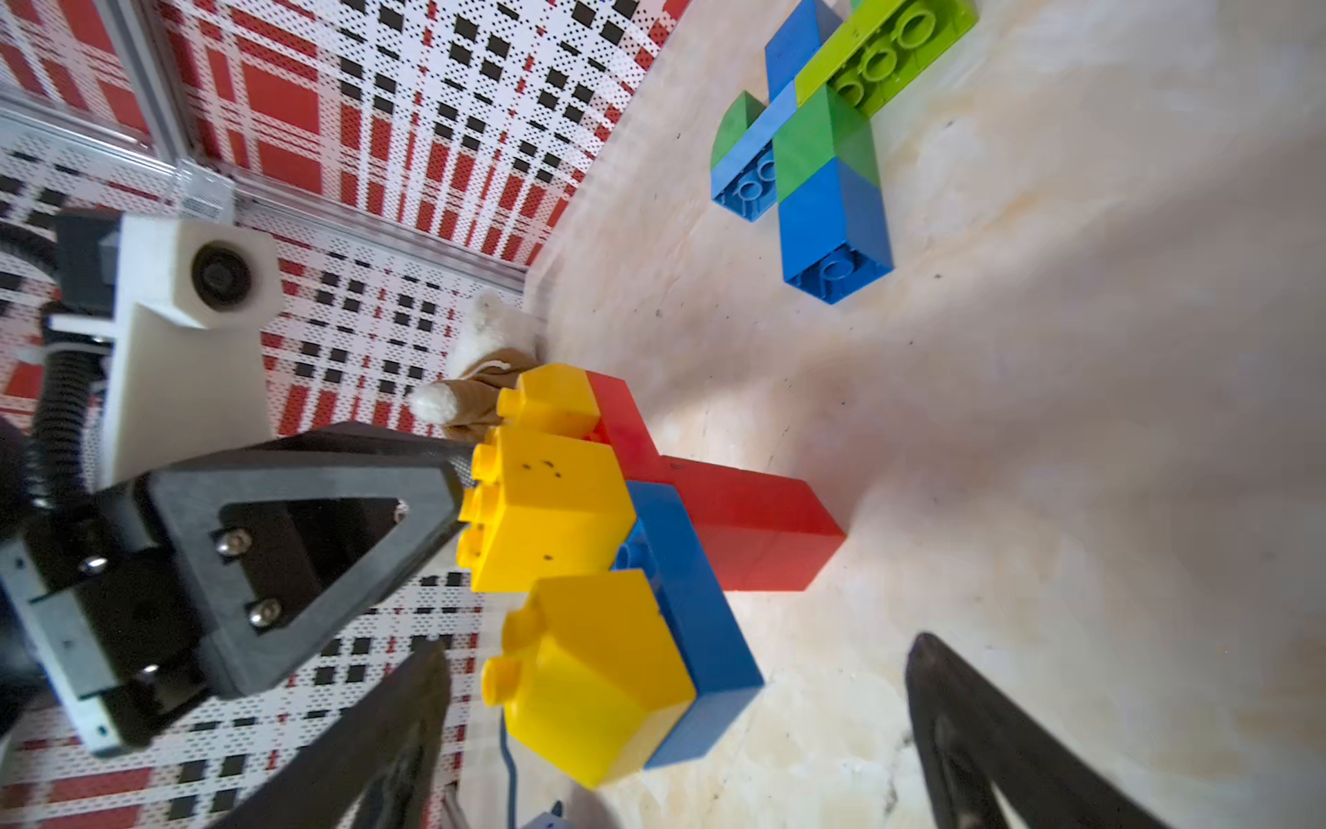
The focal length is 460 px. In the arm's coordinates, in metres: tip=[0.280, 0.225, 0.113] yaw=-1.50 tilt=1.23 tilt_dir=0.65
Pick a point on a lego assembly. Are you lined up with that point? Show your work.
Lego assembly: pixel (667, 567)
Where the gripper would land if lowered vertically: (670, 672)
Gap right in the image ~ -0.018 m
Gap up in the image ~ 0.021 m
Image right, in the arm's axes = (cos(yaw), sin(yaw)) = (cos(-1.50), sin(-1.50)) = (0.071, -0.997)
Image up, in the arm's axes = (-sin(yaw), cos(yaw)) = (0.997, 0.071)
Move = gap right * image right + gap up * image up = -0.018 * (0.071, -0.997) + 0.021 * (0.997, 0.071) = (0.020, 0.019) m
Target = tip + move = (0.280, 0.225) + (0.020, 0.019) = (0.300, 0.244) m
Distance to move = sqrt(0.020**2 + 0.019**2) = 0.028 m
Lined up (within 0.02 m)? 0.028 >= 0.02, so no
